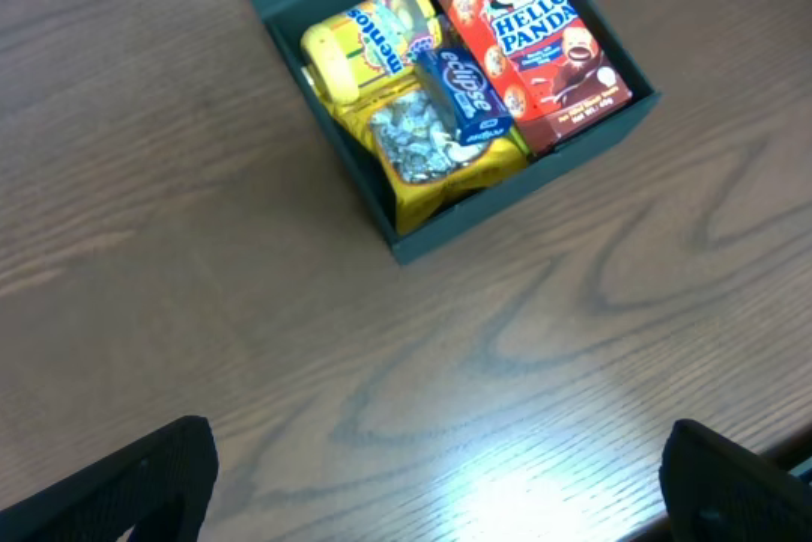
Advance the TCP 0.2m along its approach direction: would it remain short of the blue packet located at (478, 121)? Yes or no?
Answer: yes
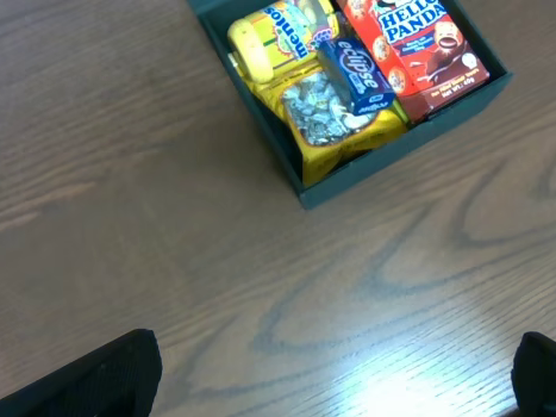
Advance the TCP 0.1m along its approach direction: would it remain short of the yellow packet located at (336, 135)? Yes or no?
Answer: yes
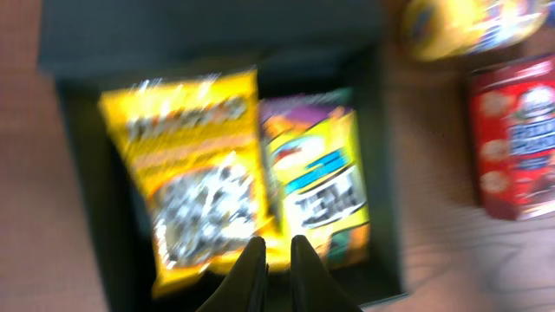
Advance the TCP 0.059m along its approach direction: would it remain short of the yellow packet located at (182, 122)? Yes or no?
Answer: yes
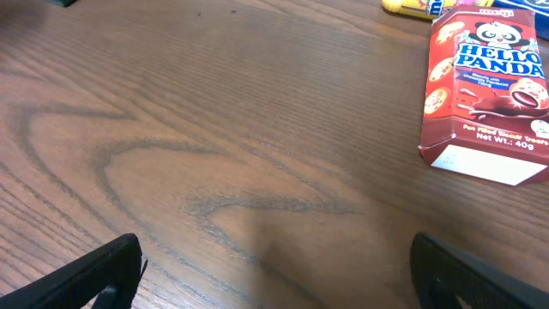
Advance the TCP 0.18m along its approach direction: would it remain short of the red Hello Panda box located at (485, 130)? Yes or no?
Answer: no
